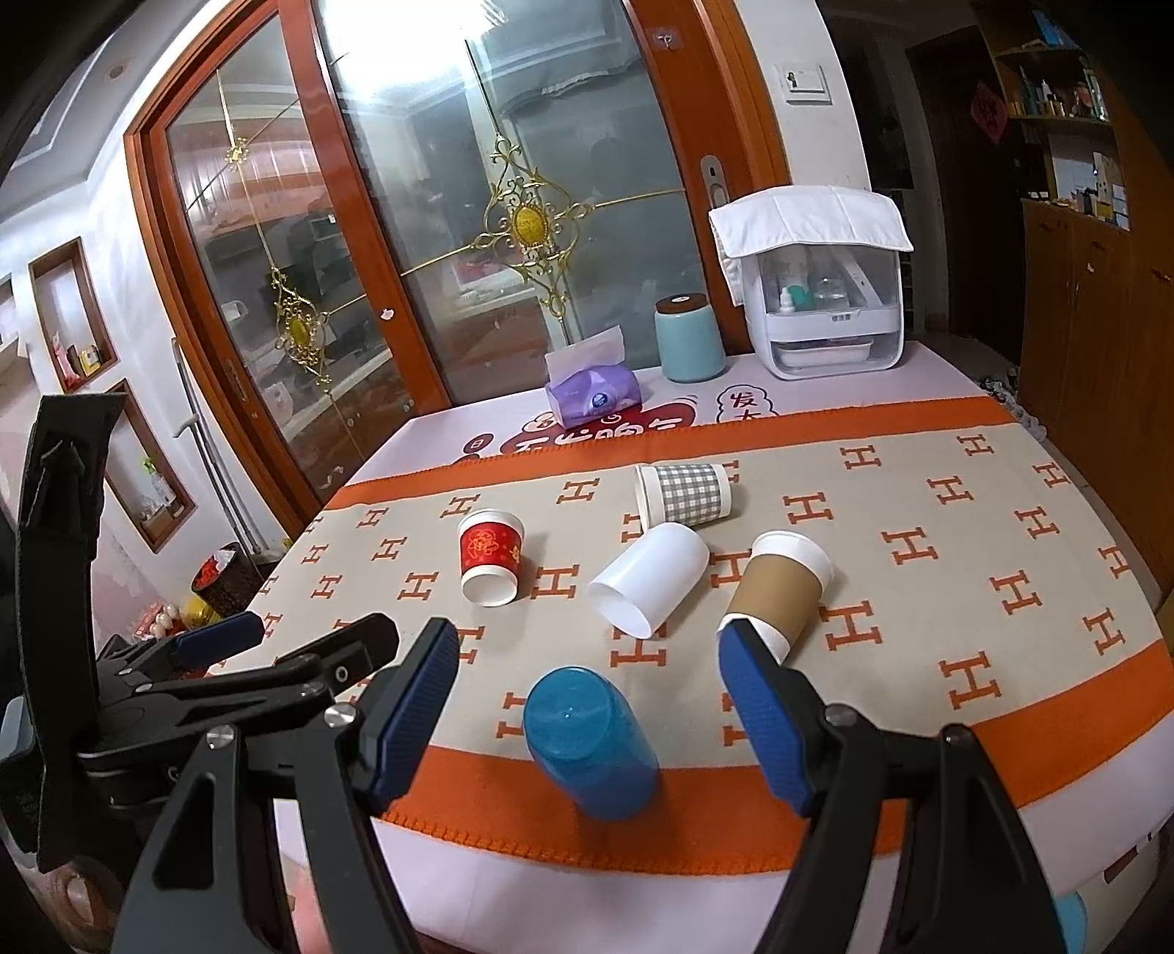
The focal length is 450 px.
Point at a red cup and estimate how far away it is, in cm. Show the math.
Position in the image: (490, 555)
Edges: (485, 606), (493, 510)
Size in the image = √((493 − 485)² + (606 − 510)²) = 96 px
Actual size ≈ 9.7 cm
Depth = focal length × actual size / size in the image = 450 × 9.7 / 96 = 45.5 cm
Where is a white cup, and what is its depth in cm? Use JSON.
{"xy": [650, 577], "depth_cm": 34.5}
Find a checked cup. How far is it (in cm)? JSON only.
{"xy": [683, 494], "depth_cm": 41.6}
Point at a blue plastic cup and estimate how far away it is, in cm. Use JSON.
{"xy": [591, 742], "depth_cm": 19.9}
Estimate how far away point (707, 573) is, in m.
0.399
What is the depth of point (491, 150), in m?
0.643
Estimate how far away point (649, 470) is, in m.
0.429
